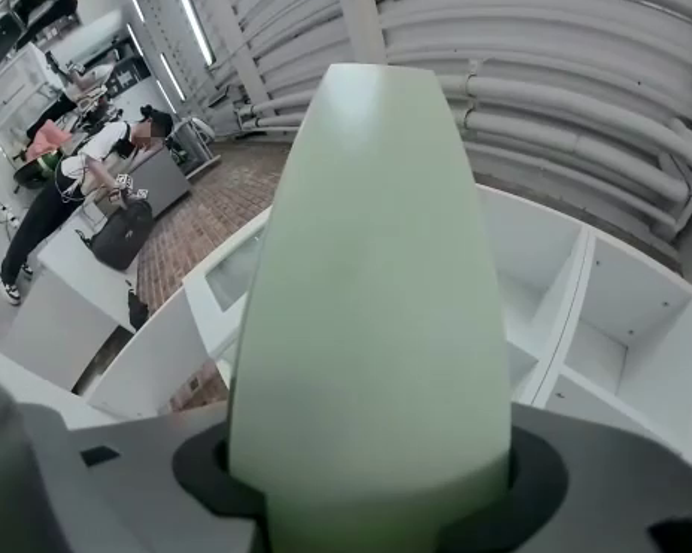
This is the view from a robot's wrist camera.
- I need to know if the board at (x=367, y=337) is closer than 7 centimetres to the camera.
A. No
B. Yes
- B
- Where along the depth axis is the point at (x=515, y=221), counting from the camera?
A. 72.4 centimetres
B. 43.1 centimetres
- B
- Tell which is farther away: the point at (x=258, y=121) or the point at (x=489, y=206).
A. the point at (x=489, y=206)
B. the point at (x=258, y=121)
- B
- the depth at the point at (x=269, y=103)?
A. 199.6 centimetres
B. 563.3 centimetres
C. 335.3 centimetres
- A
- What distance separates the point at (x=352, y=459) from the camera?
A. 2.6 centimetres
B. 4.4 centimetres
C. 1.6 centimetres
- B
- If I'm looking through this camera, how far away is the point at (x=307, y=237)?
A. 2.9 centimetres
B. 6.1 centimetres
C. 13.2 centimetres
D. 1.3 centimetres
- B
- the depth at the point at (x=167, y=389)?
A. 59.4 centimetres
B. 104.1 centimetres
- A
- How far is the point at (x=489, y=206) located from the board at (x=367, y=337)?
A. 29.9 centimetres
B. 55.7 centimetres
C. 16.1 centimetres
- B
